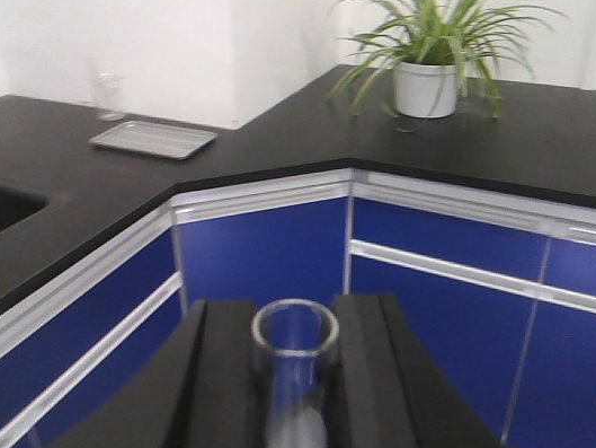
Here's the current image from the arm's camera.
<question>Any idea how far the point at (207, 268) is from the point at (106, 32)?
a) 602 millimeters
b) 1129 millimeters</question>
<answer>a) 602 millimeters</answer>
<question>Distance of the point at (192, 8) relative to the point at (228, 76)?
a) 154 millimeters
b) 688 millimeters
c) 326 millimeters
d) 73 millimeters</question>
<answer>a) 154 millimeters</answer>
<question>Which has the lower depth value, the point at (106, 32) or the point at (296, 424)?
a) the point at (106, 32)
b) the point at (296, 424)</question>
<answer>b) the point at (296, 424)</answer>
<question>Camera distance of the point at (228, 76)?
a) 1184 millimeters
b) 1677 millimeters
c) 2375 millimeters</question>
<answer>a) 1184 millimeters</answer>
<question>At what distance from the camera does the point at (503, 307) appear?
a) 2279 millimeters
b) 1152 millimeters
c) 582 millimeters</question>
<answer>b) 1152 millimeters</answer>
<question>What's the distance to the point at (115, 32) from the camera position?
a) 1248 millimeters
b) 818 millimeters</question>
<answer>a) 1248 millimeters</answer>
<question>What's the camera's distance to the point at (192, 8)?
a) 2260 millimeters
b) 4474 millimeters
c) 577 millimeters
d) 1142 millimeters</question>
<answer>d) 1142 millimeters</answer>
